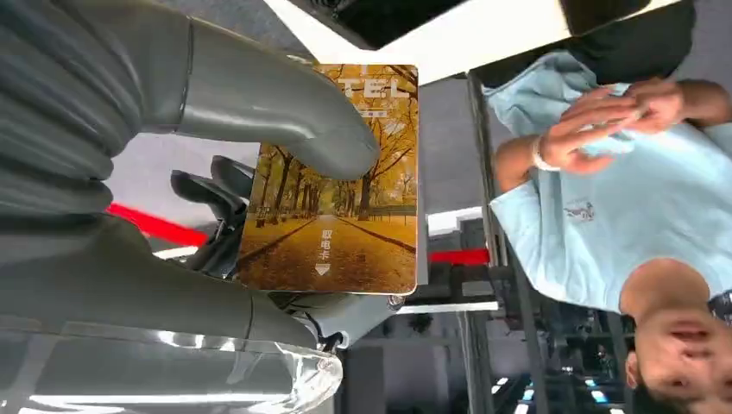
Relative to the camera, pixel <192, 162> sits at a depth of 2324 mm.
